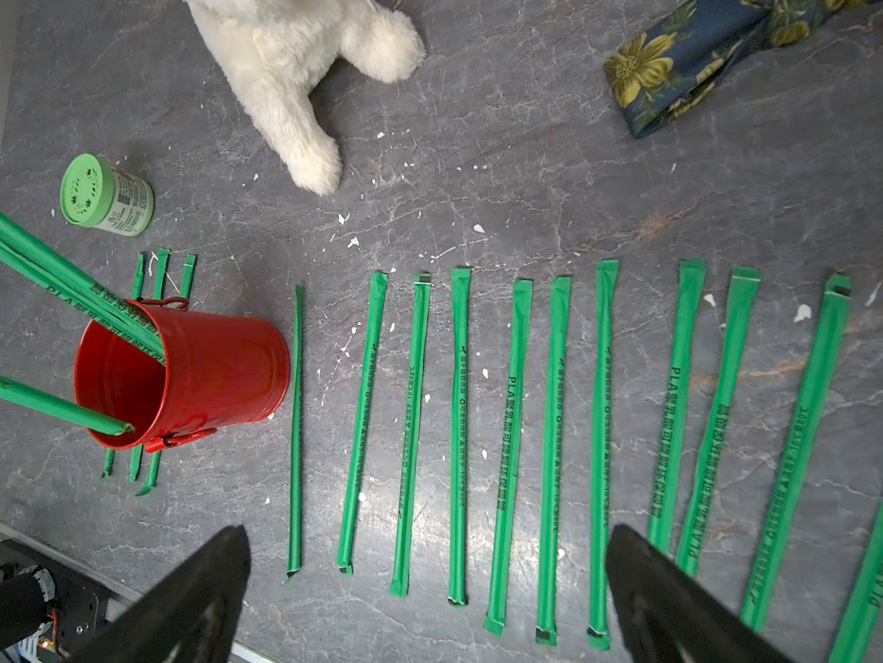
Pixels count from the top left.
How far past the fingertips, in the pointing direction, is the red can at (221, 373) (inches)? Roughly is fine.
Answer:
Still 7 inches.
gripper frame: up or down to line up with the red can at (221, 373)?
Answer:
Go down.
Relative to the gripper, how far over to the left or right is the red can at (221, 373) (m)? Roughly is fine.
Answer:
0.16 meters to the left.
